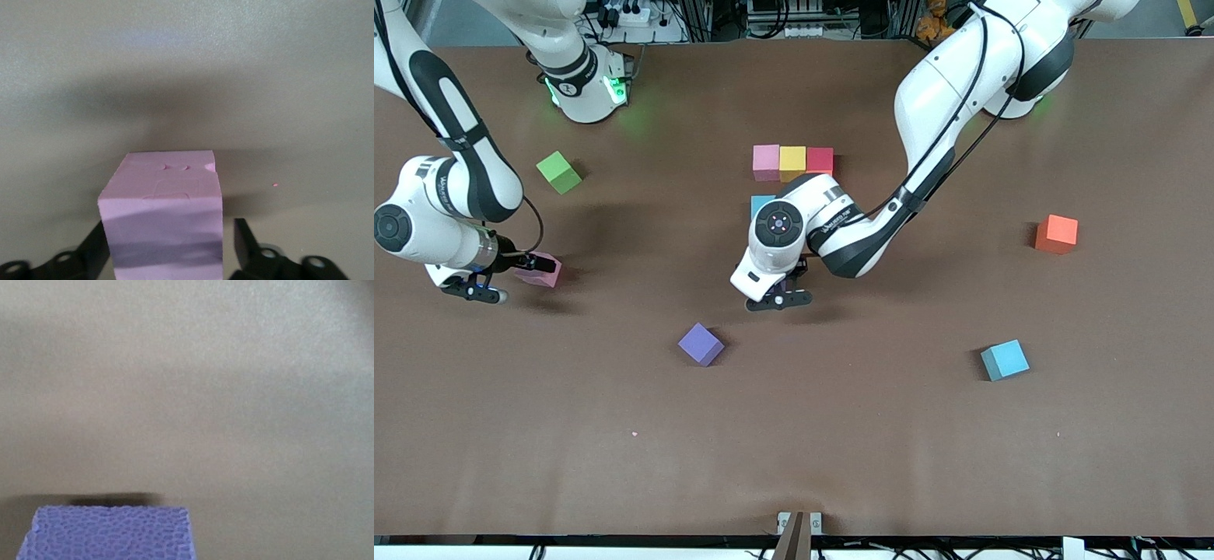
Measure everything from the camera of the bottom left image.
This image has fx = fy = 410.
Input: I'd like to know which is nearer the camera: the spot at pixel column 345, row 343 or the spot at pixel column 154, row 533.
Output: spot at pixel column 154, row 533
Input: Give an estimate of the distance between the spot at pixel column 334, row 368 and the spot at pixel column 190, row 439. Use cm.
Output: 6.8
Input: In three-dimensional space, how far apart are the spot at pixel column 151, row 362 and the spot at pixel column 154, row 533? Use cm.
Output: 6.8
